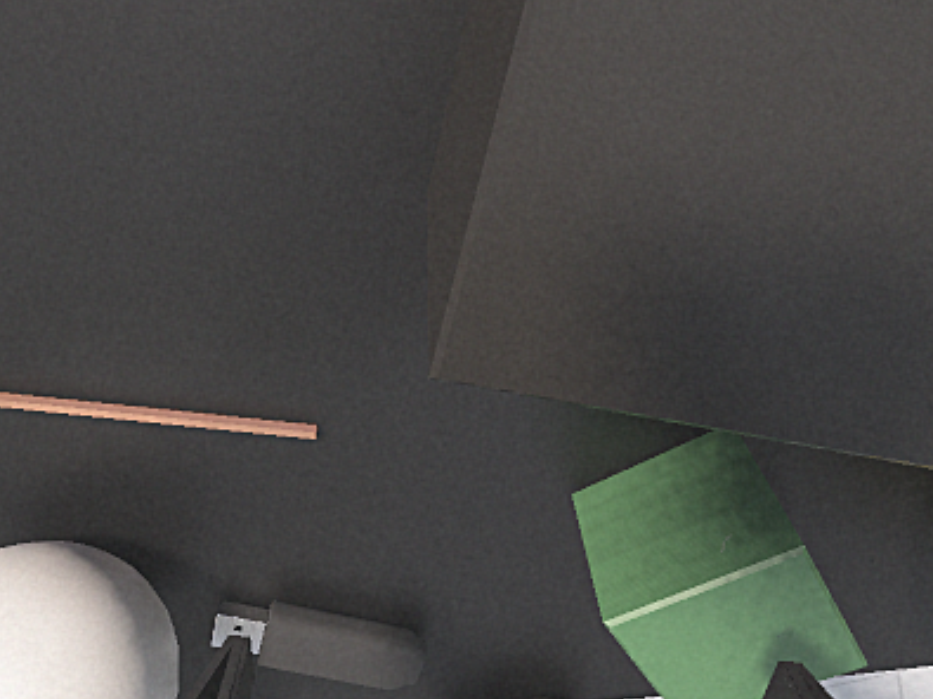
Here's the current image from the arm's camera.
With the gripper as reference, the USB stick at (324, 643) sits to the left.
The along-axis distance from the fingertips to the USB stick at (324, 643) works out to 4.3 centimeters.
Looking through the camera, the driver bit at (140, 414) is about 15.1 centimeters away.
In the end effector's own frame, reaching the block at (707, 577) takes a move of 3.5 centimeters right, 0.3 centimeters up and 1.7 centimeters forward.
The sideways and vertical offset from the gripper's axis to the driver bit at (140, 414) is 7.0 centimeters left and 1.3 centimeters up.
